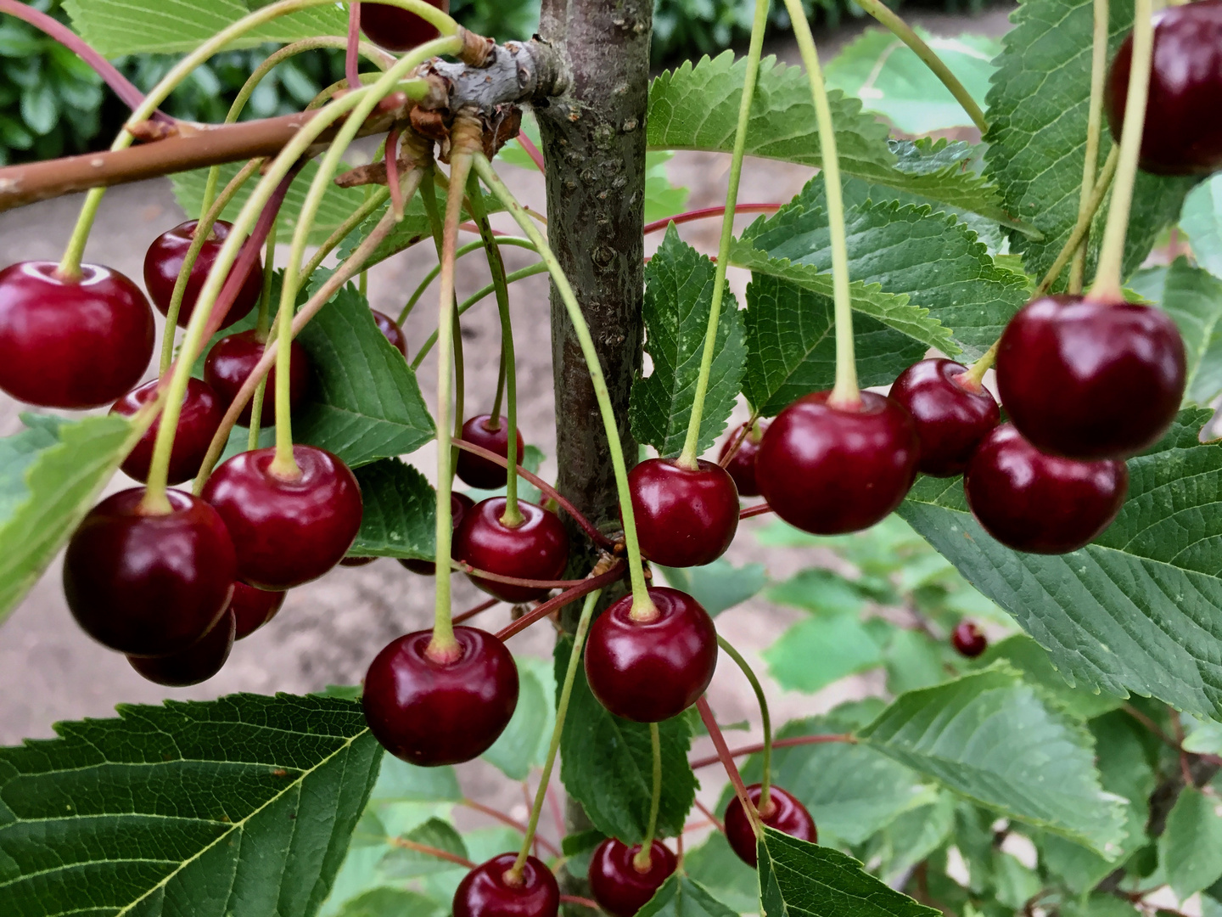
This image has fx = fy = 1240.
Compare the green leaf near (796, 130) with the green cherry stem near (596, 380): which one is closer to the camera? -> the green cherry stem
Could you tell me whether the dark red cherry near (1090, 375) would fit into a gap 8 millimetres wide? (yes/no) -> no
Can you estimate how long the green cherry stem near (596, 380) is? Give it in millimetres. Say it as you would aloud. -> sixty-nine millimetres
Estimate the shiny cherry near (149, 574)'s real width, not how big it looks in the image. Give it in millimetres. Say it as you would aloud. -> nineteen millimetres
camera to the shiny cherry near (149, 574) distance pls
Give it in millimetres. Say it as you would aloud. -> one hundred thirty-seven millimetres
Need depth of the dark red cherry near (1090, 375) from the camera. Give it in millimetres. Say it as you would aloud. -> one hundred twenty-eight millimetres
